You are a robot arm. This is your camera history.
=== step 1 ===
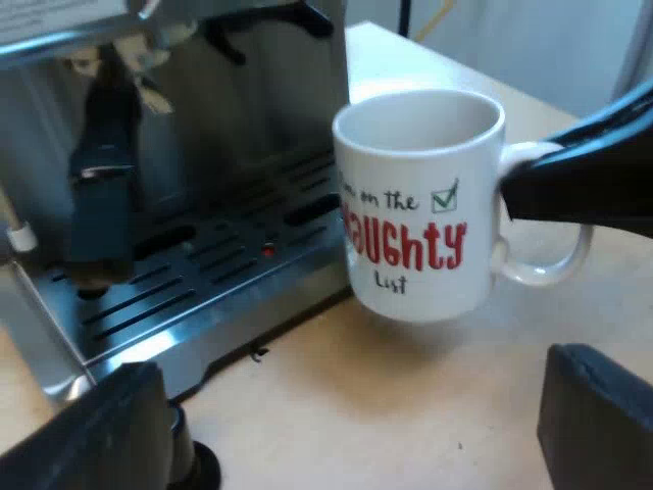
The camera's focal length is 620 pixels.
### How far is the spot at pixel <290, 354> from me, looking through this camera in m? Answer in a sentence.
The spot at pixel <290, 354> is at a depth of 0.427 m.

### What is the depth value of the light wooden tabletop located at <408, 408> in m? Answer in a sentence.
The z-distance from the camera to the light wooden tabletop located at <408, 408> is 0.398 m.

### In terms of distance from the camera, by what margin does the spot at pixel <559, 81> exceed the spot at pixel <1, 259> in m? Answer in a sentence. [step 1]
The range offset of the spot at pixel <559, 81> beyond the spot at pixel <1, 259> is 0.922 m.

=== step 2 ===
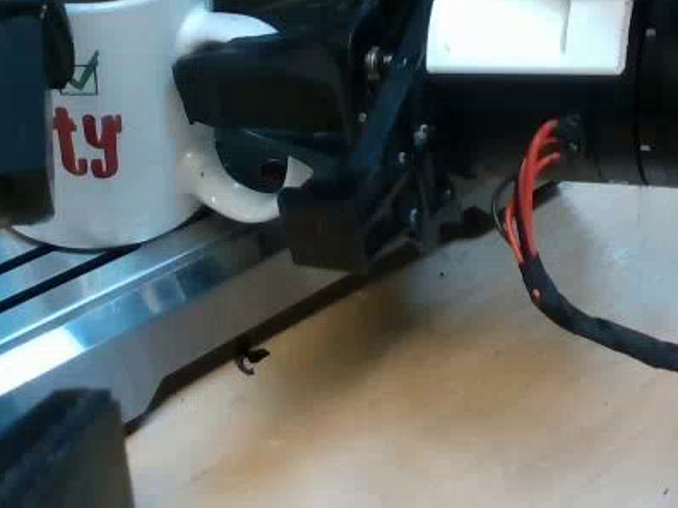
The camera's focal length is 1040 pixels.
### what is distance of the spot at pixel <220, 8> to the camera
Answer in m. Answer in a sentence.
The spot at pixel <220, 8> appears at a camera distance of 0.450 m.

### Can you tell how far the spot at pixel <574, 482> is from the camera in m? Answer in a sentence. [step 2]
The z-distance from the camera to the spot at pixel <574, 482> is 0.368 m.

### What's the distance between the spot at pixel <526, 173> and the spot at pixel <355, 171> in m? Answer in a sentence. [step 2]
Measured point to point, the spot at pixel <526, 173> and the spot at pixel <355, 171> are 0.049 m apart.

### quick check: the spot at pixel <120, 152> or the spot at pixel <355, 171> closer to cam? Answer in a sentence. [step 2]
Between the spot at pixel <120, 152> and the spot at pixel <355, 171>, the one that comes first in depth is the spot at pixel <355, 171>.

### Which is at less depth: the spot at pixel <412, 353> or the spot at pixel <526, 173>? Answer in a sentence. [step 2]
The spot at pixel <412, 353> and the spot at pixel <526, 173> differ in depth, and the closer of them is the spot at pixel <526, 173>.

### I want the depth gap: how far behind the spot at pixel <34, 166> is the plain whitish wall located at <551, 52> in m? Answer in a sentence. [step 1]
The plain whitish wall located at <551, 52> is more remote from the camera than the spot at pixel <34, 166> by 0.936 m.

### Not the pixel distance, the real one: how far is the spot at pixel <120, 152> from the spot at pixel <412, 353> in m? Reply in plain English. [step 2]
Straight-line distance, the spot at pixel <120, 152> to the spot at pixel <412, 353>: 0.143 m.

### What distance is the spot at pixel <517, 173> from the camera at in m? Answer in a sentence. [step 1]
The z-distance from the camera to the spot at pixel <517, 173> is 0.273 m.

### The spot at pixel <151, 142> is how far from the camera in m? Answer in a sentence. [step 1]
The distance between the lens and the spot at pixel <151, 142> is 0.419 m.

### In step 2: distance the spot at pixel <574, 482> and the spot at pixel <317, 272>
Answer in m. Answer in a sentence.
The spot at pixel <574, 482> and the spot at pixel <317, 272> are 0.119 m apart.

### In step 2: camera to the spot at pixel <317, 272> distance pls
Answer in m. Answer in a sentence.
The distance between the lens and the spot at pixel <317, 272> is 0.387 m.

